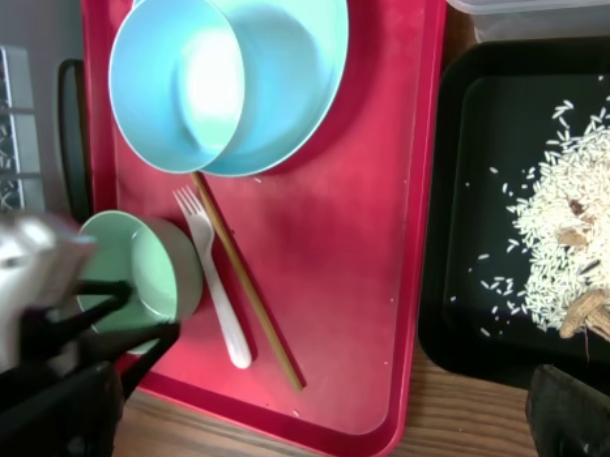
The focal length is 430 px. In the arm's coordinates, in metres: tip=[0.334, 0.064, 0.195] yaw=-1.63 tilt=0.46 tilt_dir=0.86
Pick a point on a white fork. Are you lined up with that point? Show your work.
White fork: at (192, 209)
Going straight down, the gripper lands at: (430, 247)
Offset right in the image: about -0.199 m
Offset up in the image: about 0.010 m
Image right, in the arm's axes = (cos(yaw), sin(yaw)) = (cos(-1.63), sin(-1.63)) = (-0.059, -0.998)
Image up, in the arm's axes = (-sin(yaw), cos(yaw)) = (0.998, -0.059)
Move = offset right * image right + offset up * image up = -0.199 * (-0.059, -0.998) + 0.010 * (0.998, -0.059) = (0.022, 0.198) m
New position = tip + move = (0.334, 0.064) + (0.022, 0.198) = (0.356, 0.262) m
Length of the move = sqrt(0.022^2 + 0.198^2) = 0.199 m
Lined up (within 0.02 m)? 0.199 >= 0.02, so no
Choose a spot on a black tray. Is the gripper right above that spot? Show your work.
Black tray: at (512, 78)
Going straight down, the gripper lands at: (430, 247)
Offset right in the image: about 0.039 m
Offset up in the image: about 0.098 m
Image right, in the arm's axes = (cos(yaw), sin(yaw)) = (cos(-1.63), sin(-1.63)) = (-0.059, -0.998)
Image up, in the arm's axes = (-sin(yaw), cos(yaw)) = (0.998, -0.059)
Move = offset right * image right + offset up * image up = 0.039 * (-0.059, -0.998) + 0.098 * (0.998, -0.059) = (0.096, -0.045) m
New position = tip + move = (0.334, 0.064) + (0.096, -0.045) = (0.430, 0.019) m
Length of the move = sqrt(0.096^2 + (-0.045)^2) = 0.106 m
Lined up (within 0.02 m)? 0.106 >= 0.02, so no
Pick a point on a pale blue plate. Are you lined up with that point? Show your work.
Pale blue plate: at (291, 26)
Going straight down, the gripper lands at: (430, 247)
Offset right in the image: about -0.105 m
Offset up in the image: about 0.143 m
Image right, in the arm's axes = (cos(yaw), sin(yaw)) = (cos(-1.63), sin(-1.63)) = (-0.059, -0.998)
Image up, in the arm's axes = (-sin(yaw), cos(yaw)) = (0.998, -0.059)
Move = offset right * image right + offset up * image up = -0.105 * (-0.059, -0.998) + 0.143 * (0.998, -0.059) = (0.149, 0.096) m
New position = tip + move = (0.334, 0.064) + (0.149, 0.096) = (0.483, 0.160) m
Length of the move = sqrt(0.149^2 + 0.096^2) = 0.177 m
Lined up (within 0.02 m)? 0.177 >= 0.02, so no
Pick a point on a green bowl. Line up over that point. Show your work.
Green bowl: at (146, 255)
Going straight down, the gripper lands at: (430, 247)
Offset right in the image: about -0.256 m
Offset up in the image: about -0.034 m
Image right, in the arm's axes = (cos(yaw), sin(yaw)) = (cos(-1.63), sin(-1.63)) = (-0.059, -0.998)
Image up, in the arm's axes = (-sin(yaw), cos(yaw)) = (0.998, -0.059)
Move = offset right * image right + offset up * image up = -0.256 * (-0.059, -0.998) + (-0.034) * (0.998, -0.059) = (-0.019, 0.257) m
New position = tip + move = (0.334, 0.064) + (-0.019, 0.257) = (0.315, 0.321) m
Length of the move = sqrt((-0.019)^2 + 0.257^2) = 0.258 m
Lined up before the move (within 0.02 m)? 0.258 >= 0.02, so no
